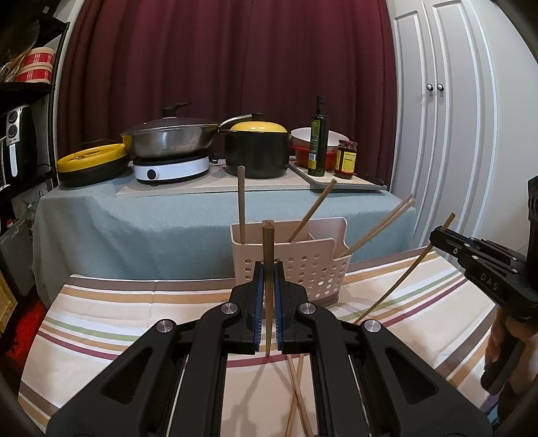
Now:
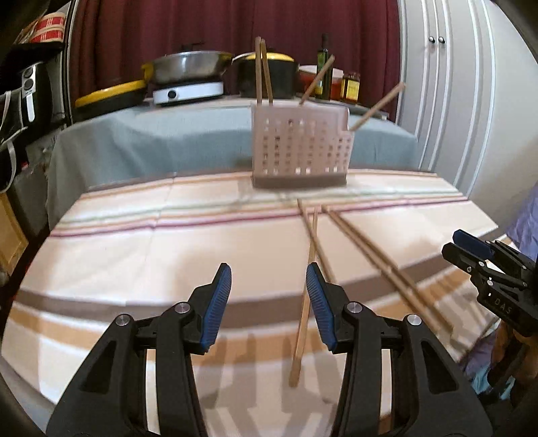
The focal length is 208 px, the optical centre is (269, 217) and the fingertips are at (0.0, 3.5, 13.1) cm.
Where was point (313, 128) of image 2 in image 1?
[303, 262]
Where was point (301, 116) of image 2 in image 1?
[288, 253]
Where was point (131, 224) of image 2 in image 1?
[116, 351]
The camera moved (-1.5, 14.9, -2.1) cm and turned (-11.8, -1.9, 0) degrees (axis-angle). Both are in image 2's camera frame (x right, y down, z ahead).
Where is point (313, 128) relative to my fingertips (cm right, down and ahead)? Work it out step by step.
In image 1: (303, 262)
Lens distortion: too large to triangulate
Estimated depth ≈ 31.1 cm
Right of the camera ≈ 7.1 cm
Down from the camera ≈ -14.5 cm
From the fingertips = (right, down, depth) − fingertips = (7.1, -14.5, 31.1) − (0.0, 3.5, 13.1) = (7.1, -18.0, 18.0) cm
If I closed now, would that point be between the fingertips? no
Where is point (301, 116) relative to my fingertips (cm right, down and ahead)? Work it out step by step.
In image 1: (288, 253)
Lens distortion: too large to triangulate
Estimated depth ≈ 29.6 cm
Right of the camera ≈ 5.0 cm
Down from the camera ≈ -15.8 cm
From the fingertips = (right, down, depth) − fingertips = (5.0, -15.8, 29.6) − (0.0, 3.5, 13.1) = (5.0, -19.3, 16.5) cm
If I closed now, would that point be between the fingertips? no
